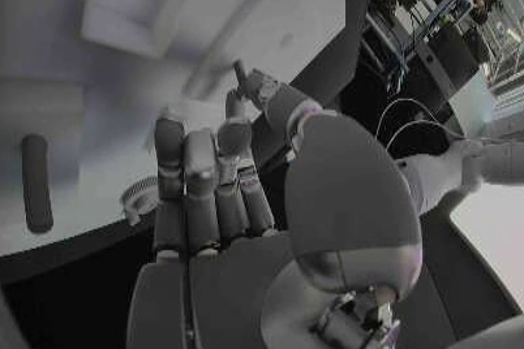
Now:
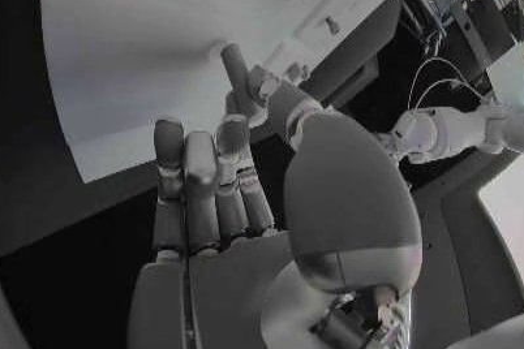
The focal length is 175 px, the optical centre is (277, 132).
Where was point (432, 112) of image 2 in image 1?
[402, 164]
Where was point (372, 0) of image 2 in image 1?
[319, 32]
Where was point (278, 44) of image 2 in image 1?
[161, 107]
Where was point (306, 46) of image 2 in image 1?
[218, 102]
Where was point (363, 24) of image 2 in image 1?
[310, 64]
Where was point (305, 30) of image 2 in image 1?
[200, 82]
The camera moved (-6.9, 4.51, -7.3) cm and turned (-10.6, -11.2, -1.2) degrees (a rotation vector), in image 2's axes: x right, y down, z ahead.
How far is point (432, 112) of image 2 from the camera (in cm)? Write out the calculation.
In image 1: (402, 164)
Lens distortion: too large to triangulate
Estimated depth ≈ 32.8 cm
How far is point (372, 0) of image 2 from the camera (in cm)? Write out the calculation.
In image 1: (319, 32)
Lens distortion: too large to triangulate
Estimated depth ≈ 23.9 cm
